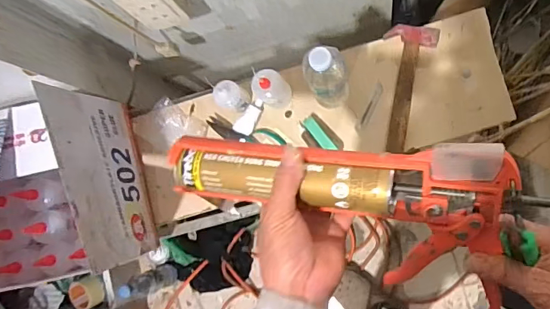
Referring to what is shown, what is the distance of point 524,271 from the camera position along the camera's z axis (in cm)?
35.6

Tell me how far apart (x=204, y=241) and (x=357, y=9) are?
72.1cm

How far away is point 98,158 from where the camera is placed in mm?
735

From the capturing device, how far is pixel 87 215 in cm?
65.7

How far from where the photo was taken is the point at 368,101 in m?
0.792

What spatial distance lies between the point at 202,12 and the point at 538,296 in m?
0.723

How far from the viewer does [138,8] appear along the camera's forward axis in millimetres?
698

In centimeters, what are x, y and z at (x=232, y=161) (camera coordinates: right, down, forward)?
(-3.7, 0.6, 43.3)

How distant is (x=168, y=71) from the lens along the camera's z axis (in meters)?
1.110

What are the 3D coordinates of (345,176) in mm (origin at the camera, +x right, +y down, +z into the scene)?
(63, 20, 389)

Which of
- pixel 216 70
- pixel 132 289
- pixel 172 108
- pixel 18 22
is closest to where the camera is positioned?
pixel 18 22

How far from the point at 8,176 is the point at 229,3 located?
44.7cm

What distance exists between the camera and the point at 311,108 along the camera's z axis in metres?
0.817

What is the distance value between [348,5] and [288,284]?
2.417 feet

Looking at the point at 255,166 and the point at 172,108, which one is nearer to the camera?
the point at 255,166

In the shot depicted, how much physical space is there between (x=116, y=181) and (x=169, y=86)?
1.488 ft

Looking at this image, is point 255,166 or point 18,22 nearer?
point 255,166

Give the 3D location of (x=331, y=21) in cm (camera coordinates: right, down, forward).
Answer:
(13.2, -30.1, 99.9)

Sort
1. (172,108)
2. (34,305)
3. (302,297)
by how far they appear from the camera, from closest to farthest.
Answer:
1. (302,297)
2. (172,108)
3. (34,305)

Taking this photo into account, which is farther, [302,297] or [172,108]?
[172,108]

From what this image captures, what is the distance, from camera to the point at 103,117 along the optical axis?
2.594 ft

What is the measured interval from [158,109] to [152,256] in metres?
0.499

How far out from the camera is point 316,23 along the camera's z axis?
995 mm
